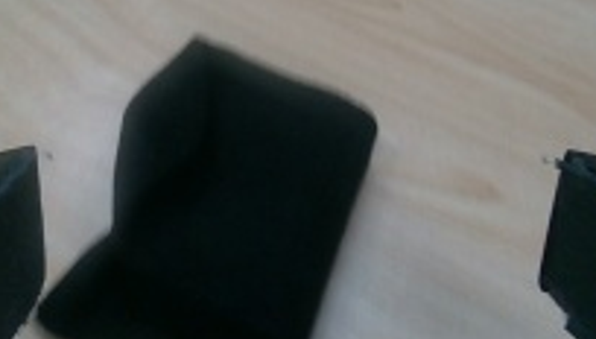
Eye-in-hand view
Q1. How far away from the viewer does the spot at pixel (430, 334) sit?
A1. 7.3 inches.

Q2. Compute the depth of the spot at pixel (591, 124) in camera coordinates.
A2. 9.2 inches.

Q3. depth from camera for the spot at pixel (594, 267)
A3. 3.5 inches.

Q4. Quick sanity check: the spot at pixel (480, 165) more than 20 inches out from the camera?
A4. No.

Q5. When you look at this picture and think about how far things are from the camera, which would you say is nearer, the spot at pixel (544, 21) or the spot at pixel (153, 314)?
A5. The spot at pixel (153, 314).

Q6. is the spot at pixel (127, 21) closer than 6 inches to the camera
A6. No.

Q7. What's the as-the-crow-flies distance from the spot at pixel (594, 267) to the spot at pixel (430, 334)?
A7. 4.0 inches.

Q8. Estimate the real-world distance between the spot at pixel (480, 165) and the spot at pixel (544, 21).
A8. 3.2 inches.

